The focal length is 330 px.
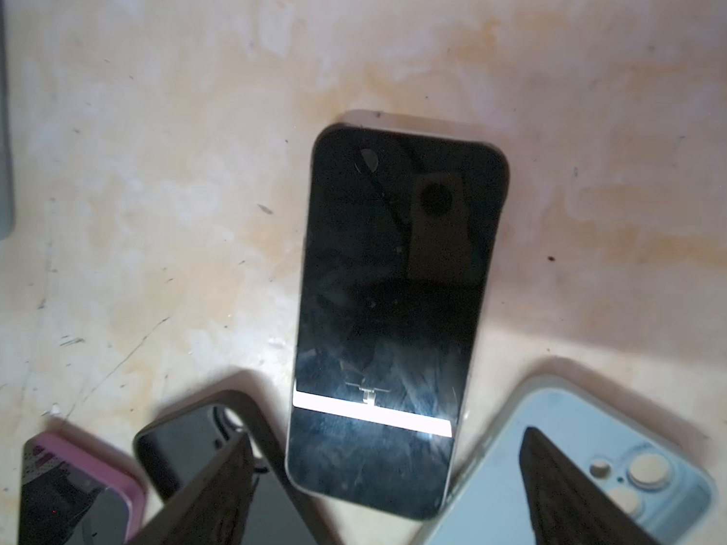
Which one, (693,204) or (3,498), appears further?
(3,498)

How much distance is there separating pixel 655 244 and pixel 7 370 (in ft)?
1.032

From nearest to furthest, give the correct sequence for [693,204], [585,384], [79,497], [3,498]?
1. [693,204]
2. [585,384]
3. [79,497]
4. [3,498]

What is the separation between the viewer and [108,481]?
180mm

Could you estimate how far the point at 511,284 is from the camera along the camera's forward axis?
0.393ft

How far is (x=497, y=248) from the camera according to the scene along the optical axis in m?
0.118

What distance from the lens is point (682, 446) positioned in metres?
0.116

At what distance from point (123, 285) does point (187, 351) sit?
4.2 centimetres

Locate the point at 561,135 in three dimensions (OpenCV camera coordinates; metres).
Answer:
(0.067, -0.043, 0.105)

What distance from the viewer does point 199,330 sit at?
0.518ft

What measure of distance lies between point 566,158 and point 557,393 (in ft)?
0.265

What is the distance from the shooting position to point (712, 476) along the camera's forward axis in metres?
0.116

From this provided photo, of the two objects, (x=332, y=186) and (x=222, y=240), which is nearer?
(x=332, y=186)

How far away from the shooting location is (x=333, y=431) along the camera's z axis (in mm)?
142

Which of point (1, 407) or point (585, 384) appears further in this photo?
point (1, 407)

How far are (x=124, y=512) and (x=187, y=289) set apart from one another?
12.2cm

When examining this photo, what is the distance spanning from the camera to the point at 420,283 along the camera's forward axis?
12.0 cm

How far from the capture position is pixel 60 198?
16.1cm

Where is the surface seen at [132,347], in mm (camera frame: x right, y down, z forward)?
(-113, 35, 169)

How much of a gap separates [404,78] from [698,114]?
94 mm

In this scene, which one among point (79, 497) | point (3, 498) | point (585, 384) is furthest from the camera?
point (3, 498)

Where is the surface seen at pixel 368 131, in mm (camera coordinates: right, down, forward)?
(2, -47, 114)

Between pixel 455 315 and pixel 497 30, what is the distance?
3.61 inches
